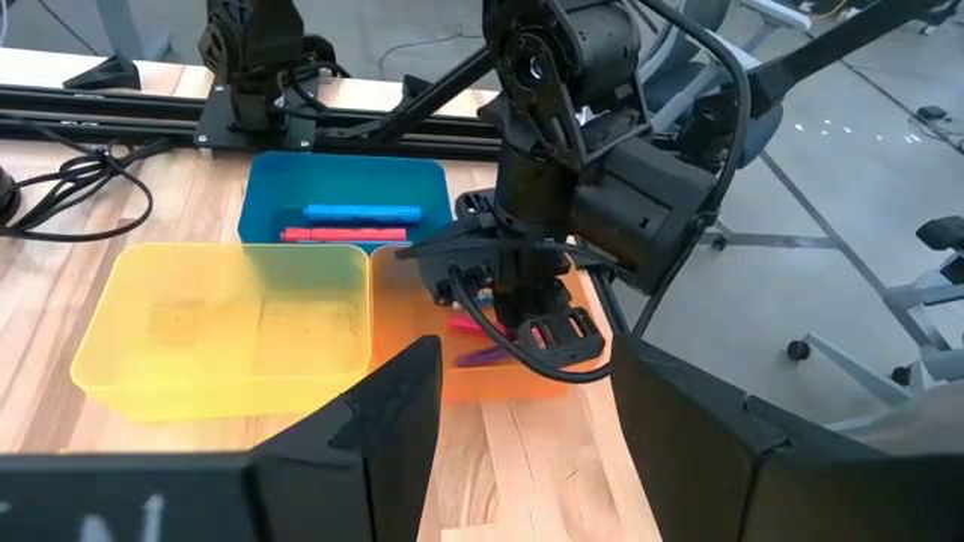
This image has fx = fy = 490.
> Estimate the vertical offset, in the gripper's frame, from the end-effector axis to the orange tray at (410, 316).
13.8 cm down
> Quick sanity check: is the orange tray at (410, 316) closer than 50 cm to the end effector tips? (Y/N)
Y
